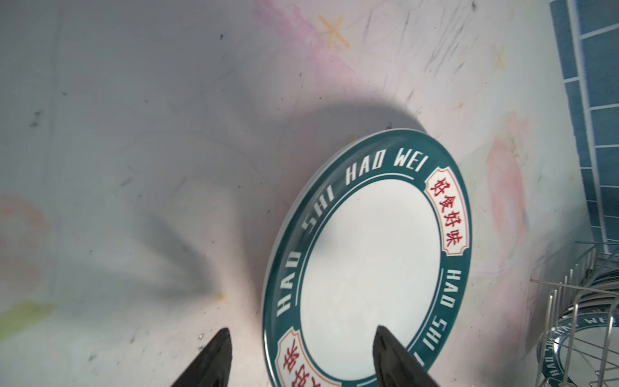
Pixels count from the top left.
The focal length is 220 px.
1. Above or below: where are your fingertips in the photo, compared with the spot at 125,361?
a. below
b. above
b
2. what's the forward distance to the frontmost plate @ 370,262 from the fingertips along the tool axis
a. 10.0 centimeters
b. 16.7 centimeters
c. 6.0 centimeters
c
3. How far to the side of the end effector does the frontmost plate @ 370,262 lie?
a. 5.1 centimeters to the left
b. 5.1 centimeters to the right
b
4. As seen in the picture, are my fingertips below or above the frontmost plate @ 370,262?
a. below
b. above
a
